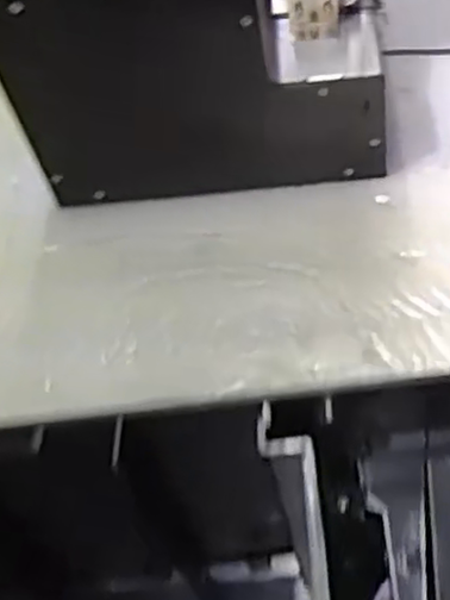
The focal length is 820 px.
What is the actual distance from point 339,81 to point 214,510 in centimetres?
19.6

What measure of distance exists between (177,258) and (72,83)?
103 millimetres

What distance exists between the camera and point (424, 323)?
381 mm

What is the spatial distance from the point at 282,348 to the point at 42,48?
17.6 centimetres

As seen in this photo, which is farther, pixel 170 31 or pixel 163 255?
pixel 163 255

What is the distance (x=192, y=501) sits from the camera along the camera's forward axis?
32.7 cm

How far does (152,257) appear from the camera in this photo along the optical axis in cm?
43.3

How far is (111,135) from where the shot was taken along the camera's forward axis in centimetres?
41.9

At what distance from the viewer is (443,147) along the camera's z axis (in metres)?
0.45

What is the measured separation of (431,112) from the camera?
1.504 ft

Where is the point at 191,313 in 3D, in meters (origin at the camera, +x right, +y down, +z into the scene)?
(-0.016, 0.006, 0.409)

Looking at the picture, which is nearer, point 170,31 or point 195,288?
point 170,31

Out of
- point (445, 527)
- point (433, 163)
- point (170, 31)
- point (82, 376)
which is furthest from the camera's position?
point (433, 163)

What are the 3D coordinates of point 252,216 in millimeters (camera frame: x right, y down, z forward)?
(15, -45, 437)

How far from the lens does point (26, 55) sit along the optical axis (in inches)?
14.72

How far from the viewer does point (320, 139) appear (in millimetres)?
412

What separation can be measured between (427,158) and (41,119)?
0.20 meters

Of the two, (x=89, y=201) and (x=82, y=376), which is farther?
(x=89, y=201)

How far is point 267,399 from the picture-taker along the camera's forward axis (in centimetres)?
22.7

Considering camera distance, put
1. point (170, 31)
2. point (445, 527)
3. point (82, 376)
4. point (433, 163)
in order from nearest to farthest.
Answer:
point (445, 527), point (170, 31), point (82, 376), point (433, 163)

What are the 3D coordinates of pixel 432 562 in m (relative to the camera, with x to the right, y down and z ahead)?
(0.051, 0.063, 0.207)

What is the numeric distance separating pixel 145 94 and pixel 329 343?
0.15 meters

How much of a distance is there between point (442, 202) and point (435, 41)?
129 millimetres
